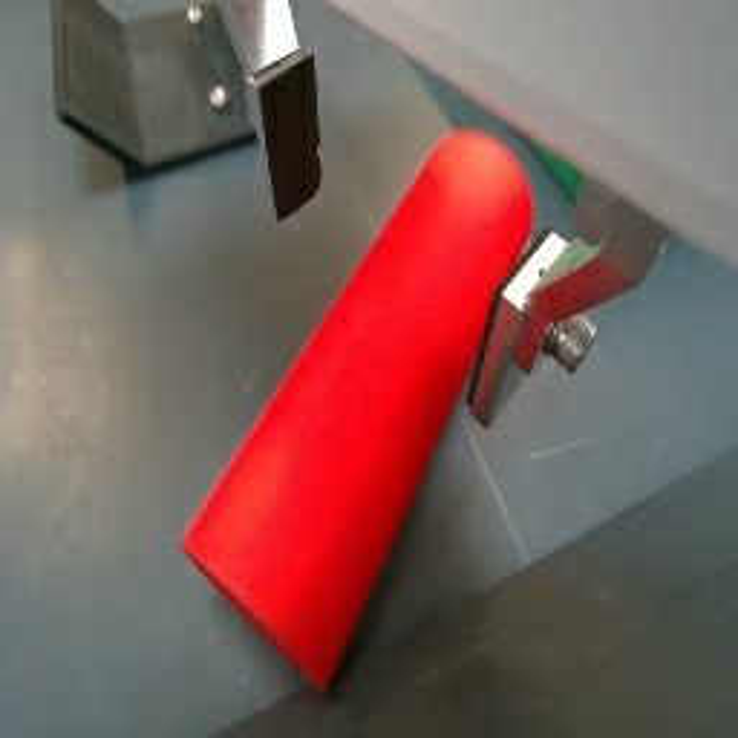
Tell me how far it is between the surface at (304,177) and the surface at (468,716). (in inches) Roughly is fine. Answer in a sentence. As the crow flies, the surface at (304,177) to the surface at (468,716) is 5 inches.
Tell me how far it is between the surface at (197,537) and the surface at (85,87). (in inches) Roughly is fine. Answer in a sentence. As the crow flies, the surface at (197,537) to the surface at (85,87) is 8 inches.
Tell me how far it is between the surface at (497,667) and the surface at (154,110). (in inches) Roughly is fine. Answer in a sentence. As the crow flies, the surface at (497,667) to the surface at (154,110) is 10 inches.
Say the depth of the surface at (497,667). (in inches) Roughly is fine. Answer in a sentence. Looking through the camera, the surface at (497,667) is about 5 inches away.
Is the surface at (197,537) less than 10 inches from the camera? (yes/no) yes
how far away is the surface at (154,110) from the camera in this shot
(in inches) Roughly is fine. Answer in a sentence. The surface at (154,110) lies at roughly 10 inches from the camera.
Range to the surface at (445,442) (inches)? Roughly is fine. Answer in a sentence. Looking through the camera, the surface at (445,442) is about 7 inches away.
